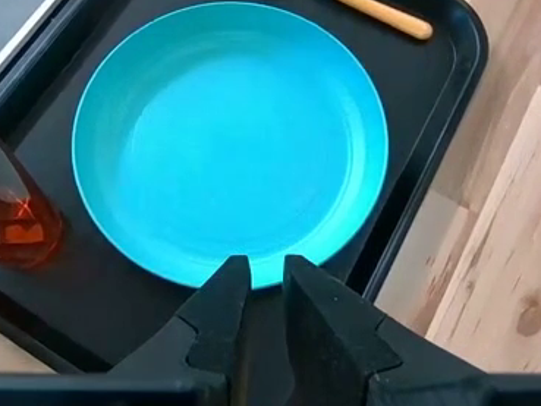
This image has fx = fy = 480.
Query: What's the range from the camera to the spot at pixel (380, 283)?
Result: It's roughly 14.5 inches from the lens.
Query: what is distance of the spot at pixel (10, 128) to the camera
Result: It's about 15.8 inches away.
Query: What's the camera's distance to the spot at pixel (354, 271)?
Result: I'd estimate 15.0 inches.
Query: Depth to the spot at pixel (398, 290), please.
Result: Roughly 15.2 inches.
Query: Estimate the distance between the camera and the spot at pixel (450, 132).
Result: Estimated at 16.2 inches.
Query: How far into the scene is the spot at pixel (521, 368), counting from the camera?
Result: It's roughly 14.8 inches from the lens.
